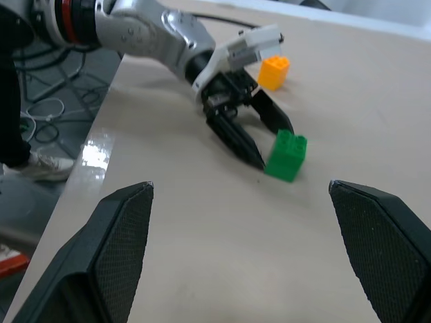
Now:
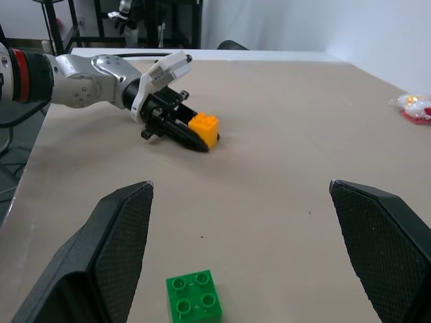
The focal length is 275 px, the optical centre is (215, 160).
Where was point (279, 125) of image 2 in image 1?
[351, 95]
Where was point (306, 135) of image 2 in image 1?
[379, 112]
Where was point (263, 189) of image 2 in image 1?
[322, 152]
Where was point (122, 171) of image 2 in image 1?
[190, 105]
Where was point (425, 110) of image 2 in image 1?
out of view
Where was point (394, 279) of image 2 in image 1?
on the gripper
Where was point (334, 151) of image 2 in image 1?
[406, 133]
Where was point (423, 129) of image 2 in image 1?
out of view
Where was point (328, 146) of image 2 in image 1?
[401, 128]
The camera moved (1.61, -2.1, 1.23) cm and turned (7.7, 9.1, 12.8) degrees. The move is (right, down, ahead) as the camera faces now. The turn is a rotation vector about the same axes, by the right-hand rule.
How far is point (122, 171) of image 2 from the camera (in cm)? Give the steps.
Same point in image 1: (190, 105)
Lens distortion: small
With the camera's turn undone = (190, 105) rotated by (-7.7, -9.1, -12.8) degrees = (138, 153)
Parallax in y = 153 - 171 = -18 px
Pixels from centre = 153 - 160 = -7 px
Depth = (focal length * move down - pixels from centre * move ahead) / parallax = (275 * (-2.1) - (-7) * 1.23) / (-18) = (-577.5 - (-8.61)) / (-18) = -568.89 / (-18) = 31.6 cm
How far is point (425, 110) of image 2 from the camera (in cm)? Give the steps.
Same point in image 1: out of view, so can't triangulate
Estimated depth: about 50.6 cm
